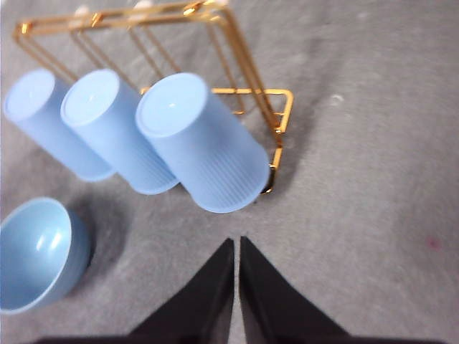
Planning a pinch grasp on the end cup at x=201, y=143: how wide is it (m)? Roughly 0.064 m
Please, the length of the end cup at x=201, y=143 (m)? Roughly 0.126 m
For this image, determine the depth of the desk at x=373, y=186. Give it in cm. Roughly 29.7 cm
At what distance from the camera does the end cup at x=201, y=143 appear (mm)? Roughly 223 mm
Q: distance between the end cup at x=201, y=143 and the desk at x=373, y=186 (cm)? Roughly 17.0 cm
